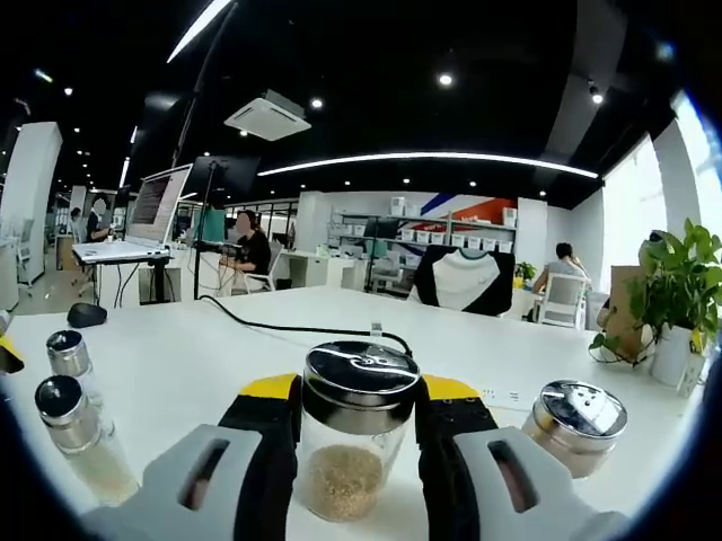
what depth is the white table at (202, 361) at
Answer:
0.26 meters
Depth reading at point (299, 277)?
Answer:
3.88 meters
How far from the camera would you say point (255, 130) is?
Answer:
2.71 meters
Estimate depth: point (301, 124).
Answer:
2.63 meters
